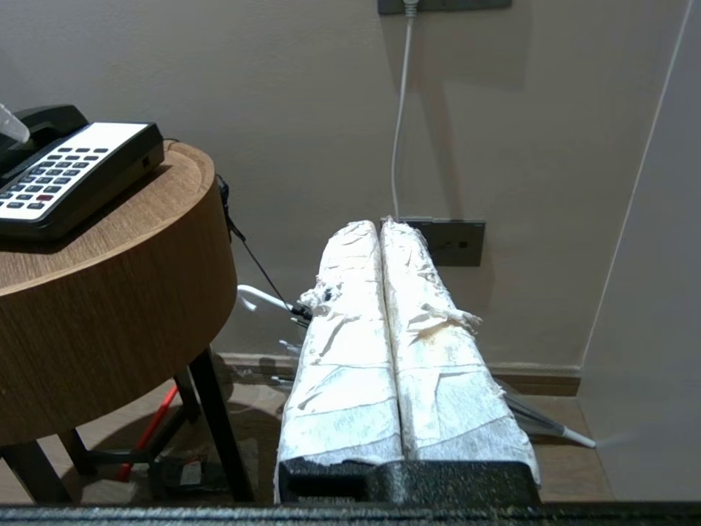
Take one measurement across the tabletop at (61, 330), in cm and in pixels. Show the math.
Actual span ≈ 16.8 cm
Edges: (23, 250), (102, 415)
Apparent span = √((102 - 23)² + (415 - 250)²) = 183 px
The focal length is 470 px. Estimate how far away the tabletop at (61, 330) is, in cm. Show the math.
Distance = focal length · actual span / apparent span = 470 · 16.8 / 183 = 43.1 cm
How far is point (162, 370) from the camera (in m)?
0.477
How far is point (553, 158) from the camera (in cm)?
70.9
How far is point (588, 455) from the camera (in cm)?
88.5
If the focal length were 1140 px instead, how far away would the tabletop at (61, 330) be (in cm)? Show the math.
Distance = focal length · actual span / apparent span = 1140 · 16.8 / 183 = 104.7 cm
